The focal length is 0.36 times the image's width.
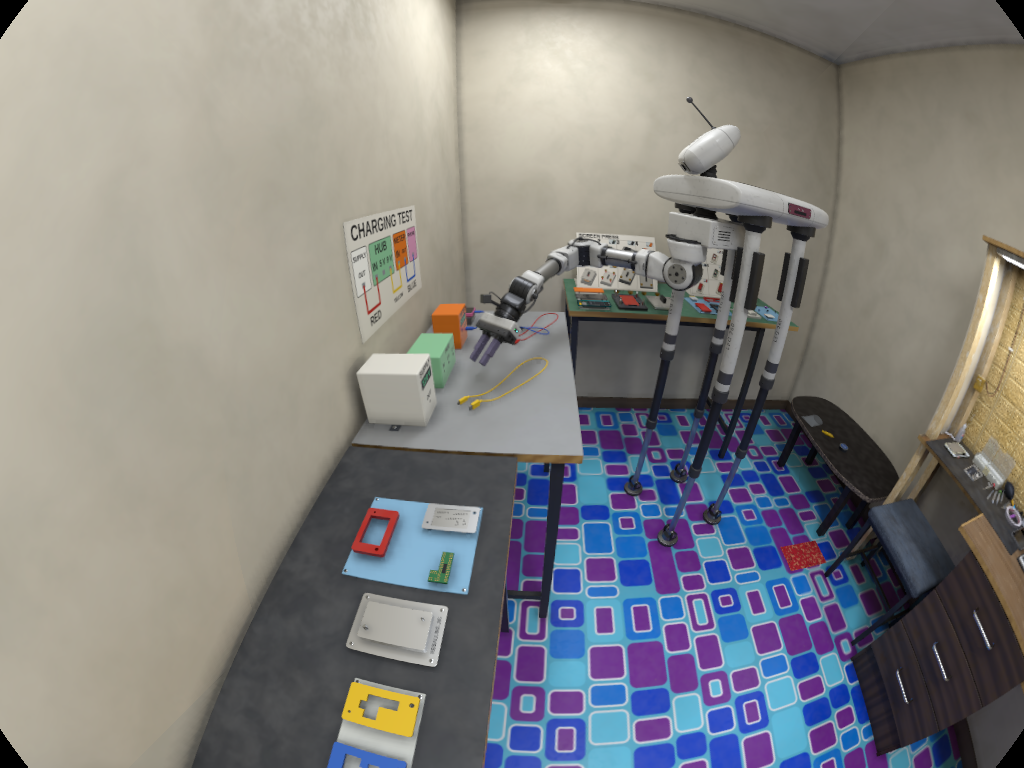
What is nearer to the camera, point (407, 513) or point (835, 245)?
point (407, 513)

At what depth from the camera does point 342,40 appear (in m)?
0.518

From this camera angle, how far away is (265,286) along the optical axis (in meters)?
0.495

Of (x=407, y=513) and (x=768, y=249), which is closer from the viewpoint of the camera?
(x=407, y=513)

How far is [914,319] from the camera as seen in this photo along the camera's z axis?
1029 mm

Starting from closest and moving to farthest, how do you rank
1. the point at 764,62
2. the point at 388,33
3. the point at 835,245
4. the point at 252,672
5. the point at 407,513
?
the point at 252,672
the point at 407,513
the point at 388,33
the point at 764,62
the point at 835,245

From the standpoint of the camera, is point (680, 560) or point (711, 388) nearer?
point (680, 560)

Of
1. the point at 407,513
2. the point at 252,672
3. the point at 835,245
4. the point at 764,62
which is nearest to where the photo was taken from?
the point at 252,672

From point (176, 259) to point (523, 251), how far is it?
1.785m

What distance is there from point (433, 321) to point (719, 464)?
67.74 inches

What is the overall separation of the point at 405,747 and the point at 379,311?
94.7 centimetres

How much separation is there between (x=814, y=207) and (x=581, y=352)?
155.3 cm

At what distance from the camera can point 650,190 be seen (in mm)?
1691

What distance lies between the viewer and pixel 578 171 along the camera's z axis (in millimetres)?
1684

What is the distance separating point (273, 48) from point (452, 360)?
908 mm

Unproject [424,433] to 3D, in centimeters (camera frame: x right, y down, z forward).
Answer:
(-19.7, 11.1, 81.7)

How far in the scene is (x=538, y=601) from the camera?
1256 mm

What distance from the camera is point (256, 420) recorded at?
0.490 m

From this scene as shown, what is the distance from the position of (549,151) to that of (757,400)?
151.9 centimetres

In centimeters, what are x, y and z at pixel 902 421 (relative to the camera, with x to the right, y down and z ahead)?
(196.6, 18.9, 112.3)

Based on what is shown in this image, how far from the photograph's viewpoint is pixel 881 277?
1.238 meters

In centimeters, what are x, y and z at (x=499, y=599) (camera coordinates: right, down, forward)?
(-1.8, 31.0, 47.4)

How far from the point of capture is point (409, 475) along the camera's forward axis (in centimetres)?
70.0
